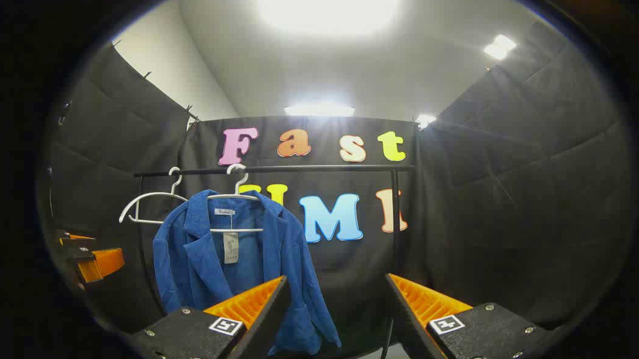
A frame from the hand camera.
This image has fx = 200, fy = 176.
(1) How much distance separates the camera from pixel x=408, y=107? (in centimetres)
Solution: About 255.6 centimetres
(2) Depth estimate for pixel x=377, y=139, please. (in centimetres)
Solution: About 131.0 centimetres
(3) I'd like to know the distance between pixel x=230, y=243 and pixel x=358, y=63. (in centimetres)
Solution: About 232.9 centimetres
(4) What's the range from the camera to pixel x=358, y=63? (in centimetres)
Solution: About 187.2 centimetres
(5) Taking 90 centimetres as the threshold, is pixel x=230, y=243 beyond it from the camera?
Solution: No
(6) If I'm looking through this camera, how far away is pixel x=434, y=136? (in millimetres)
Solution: About 1136 millimetres
